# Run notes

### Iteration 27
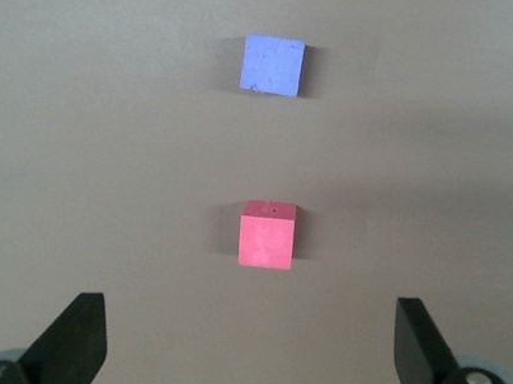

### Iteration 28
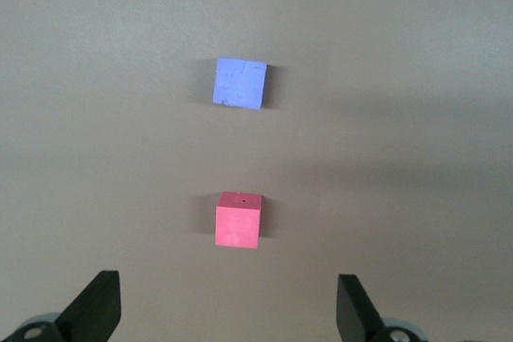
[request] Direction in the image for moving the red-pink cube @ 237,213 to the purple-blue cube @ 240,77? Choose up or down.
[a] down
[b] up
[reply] b
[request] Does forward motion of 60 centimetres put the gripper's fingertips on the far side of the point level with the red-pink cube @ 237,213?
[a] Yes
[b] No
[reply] a
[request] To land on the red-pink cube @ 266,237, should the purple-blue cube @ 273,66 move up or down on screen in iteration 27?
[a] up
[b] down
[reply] b
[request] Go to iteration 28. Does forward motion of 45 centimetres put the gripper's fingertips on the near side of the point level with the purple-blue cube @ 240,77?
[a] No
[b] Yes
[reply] a
